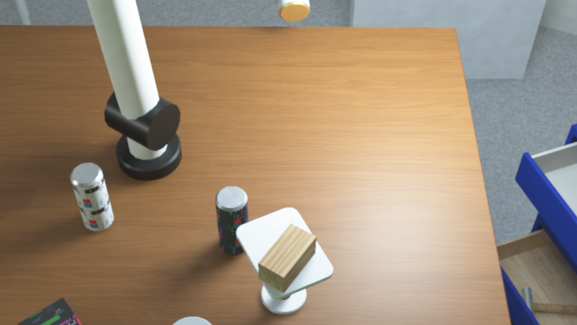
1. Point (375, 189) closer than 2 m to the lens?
yes
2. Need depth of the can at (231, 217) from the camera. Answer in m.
1.36 m
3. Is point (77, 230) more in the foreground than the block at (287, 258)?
no
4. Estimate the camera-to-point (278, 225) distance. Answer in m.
1.32 m
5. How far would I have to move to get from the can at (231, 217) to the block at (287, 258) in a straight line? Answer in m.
0.17 m
